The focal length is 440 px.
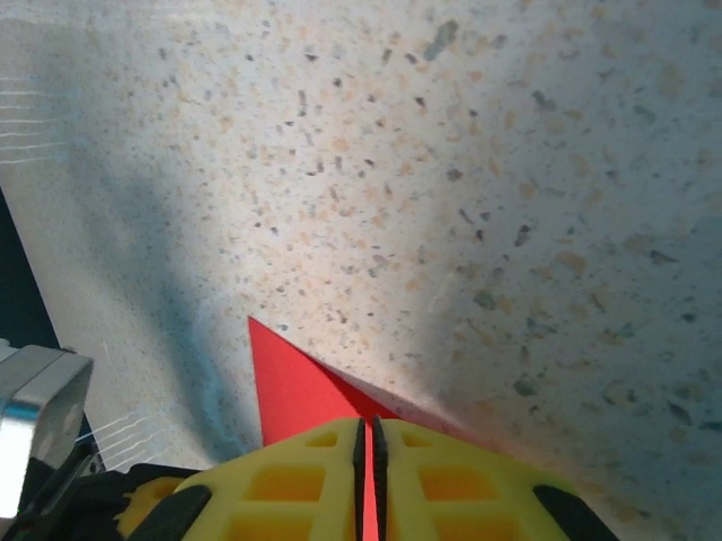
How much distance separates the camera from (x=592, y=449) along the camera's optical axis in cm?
7.4

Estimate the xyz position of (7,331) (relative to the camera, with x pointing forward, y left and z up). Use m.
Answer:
(0.621, 0.505, -0.081)

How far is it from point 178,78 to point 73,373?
10.8 cm

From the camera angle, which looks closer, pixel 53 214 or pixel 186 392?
pixel 186 392

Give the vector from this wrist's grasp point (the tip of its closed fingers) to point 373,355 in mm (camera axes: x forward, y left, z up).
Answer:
(16, -1, 15)

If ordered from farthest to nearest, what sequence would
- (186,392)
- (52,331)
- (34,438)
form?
(52,331) → (186,392) → (34,438)

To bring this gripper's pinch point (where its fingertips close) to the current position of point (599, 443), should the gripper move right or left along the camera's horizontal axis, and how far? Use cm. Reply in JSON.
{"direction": "right", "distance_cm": 3.8}

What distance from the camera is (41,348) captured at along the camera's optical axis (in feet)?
0.528

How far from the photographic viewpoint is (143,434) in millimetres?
363

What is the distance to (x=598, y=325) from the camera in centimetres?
6.7

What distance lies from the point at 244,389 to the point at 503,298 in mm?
128

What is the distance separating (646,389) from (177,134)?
0.151m

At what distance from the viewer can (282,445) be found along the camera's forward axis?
7.5cm

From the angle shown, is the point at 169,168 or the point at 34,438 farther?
the point at 169,168

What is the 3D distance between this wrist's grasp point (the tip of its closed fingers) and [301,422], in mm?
60

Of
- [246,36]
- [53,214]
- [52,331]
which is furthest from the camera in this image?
[52,331]

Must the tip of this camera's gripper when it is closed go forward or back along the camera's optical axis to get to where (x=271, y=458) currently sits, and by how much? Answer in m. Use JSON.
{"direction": "back", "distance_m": 0.022}

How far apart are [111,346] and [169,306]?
0.183 metres

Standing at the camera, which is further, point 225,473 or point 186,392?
point 186,392

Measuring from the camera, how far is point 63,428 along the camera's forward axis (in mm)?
161

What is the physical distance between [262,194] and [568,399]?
0.298 feet

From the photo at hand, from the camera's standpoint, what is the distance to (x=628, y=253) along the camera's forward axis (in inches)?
2.39

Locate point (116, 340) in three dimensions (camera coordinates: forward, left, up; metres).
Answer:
(0.329, 0.184, -0.049)

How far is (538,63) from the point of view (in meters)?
0.062

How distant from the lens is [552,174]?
6.5cm

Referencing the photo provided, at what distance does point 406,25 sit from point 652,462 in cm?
8.1

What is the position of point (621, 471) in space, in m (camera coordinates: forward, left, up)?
(0.071, -0.042, -0.032)
